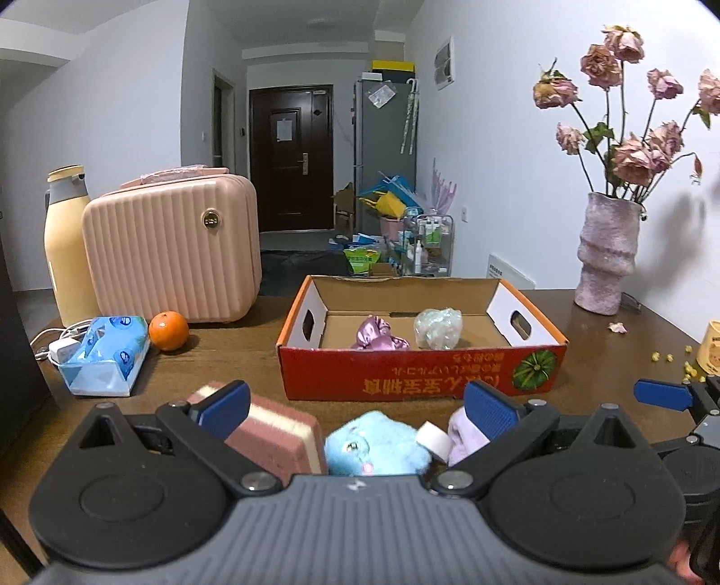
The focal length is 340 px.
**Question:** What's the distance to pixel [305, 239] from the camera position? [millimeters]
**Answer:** 4427 mm.

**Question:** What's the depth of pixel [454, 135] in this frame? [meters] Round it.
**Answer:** 1.91 m.

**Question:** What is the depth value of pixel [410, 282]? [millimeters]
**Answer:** 543 mm.

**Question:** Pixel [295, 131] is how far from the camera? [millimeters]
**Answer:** 4219 mm.

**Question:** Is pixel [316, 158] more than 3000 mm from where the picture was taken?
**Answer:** Yes.

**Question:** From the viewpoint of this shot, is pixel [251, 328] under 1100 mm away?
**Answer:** Yes.

